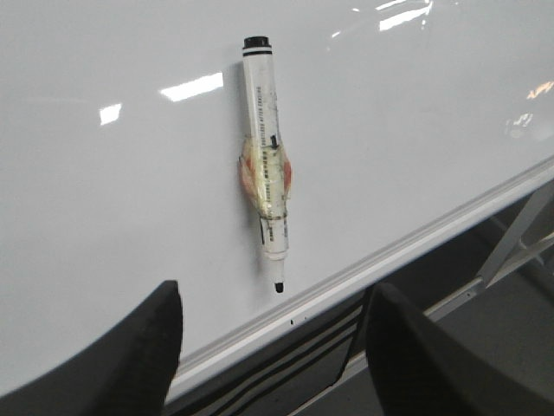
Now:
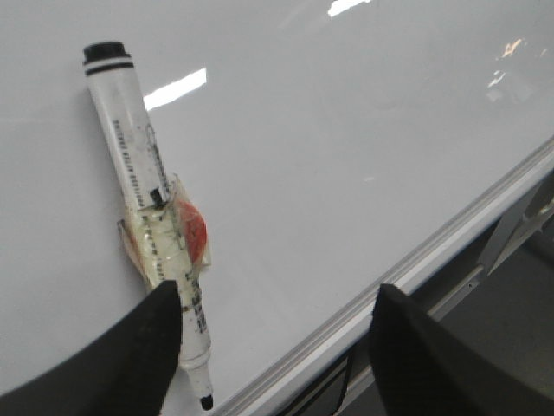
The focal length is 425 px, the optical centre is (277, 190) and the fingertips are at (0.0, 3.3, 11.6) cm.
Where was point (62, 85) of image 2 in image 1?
[221, 59]
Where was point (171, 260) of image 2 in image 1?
[275, 183]
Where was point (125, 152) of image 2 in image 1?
[260, 108]
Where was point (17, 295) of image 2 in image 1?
[174, 192]
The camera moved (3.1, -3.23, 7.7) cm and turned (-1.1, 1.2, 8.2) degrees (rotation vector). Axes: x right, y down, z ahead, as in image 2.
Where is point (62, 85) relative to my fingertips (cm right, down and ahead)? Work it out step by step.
Same point in image 1: (221, 59)
Lens distortion: small
Without the rotation = (221, 59) rotated by (1.1, -1.2, -8.2) degrees = (193, 60)
Parallax in x = 193 - 62 = 131 px
Pixels from centre = 193 - 277 = -84 px
Depth = (focal length * move right - pixels from centre * move ahead) / parallax = (425 * 3.1 - (-84) * 7.7) / 131 = (1317.5 - (-646.8)) / 131 = 1964.3 / 131 = 15.0 cm
Right of the camera = (x - centre x) * depth / focal length = (62 - 277) * 15.0 / 425 = -7.6 cm
Down from the camera = (y - centre y) * depth / focal length = (85 - 190) * 15.0 / 425 = -3.7 cm
Offset = (right, down, depth) - fingertips = (-7.6, -3.7, 15.0) - (0.0, 3.3, 11.6) = (-7.6, -7.0, 3.4) cm
Between the fingers? no
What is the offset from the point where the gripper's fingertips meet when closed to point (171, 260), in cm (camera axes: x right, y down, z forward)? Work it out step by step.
Same point in image 1: (275, 183)
Lens distortion: small
Without the rotation = (275, 183) rotated by (1.1, -1.2, -8.2) degrees = (265, 176)
Parallax in x = 265 - 171 = 94 px
Pixels from centre = 265 - 277 = -12 px
Depth = (focal length * move right - pixels from centre * move ahead) / parallax = (425 * 3.1 - (-12) * 7.7) / 94 = (1317.5 - (-92.4)) / 94 = 1409.9 / 94 = 15.0 cm
Right of the camera = (x - centre x) * depth / focal length = (171 - 277) * 15.0 / 425 = -3.7 cm
Down from the camera = (y - centre y) * depth / focal length = (260 - 190) * 15.0 / 425 = 2.5 cm
Offset = (right, down, depth) - fingertips = (-3.7, 2.5, 15.0) - (0.0, 3.3, 11.6) = (-3.7, -0.8, 3.4) cm
Between the fingers? no
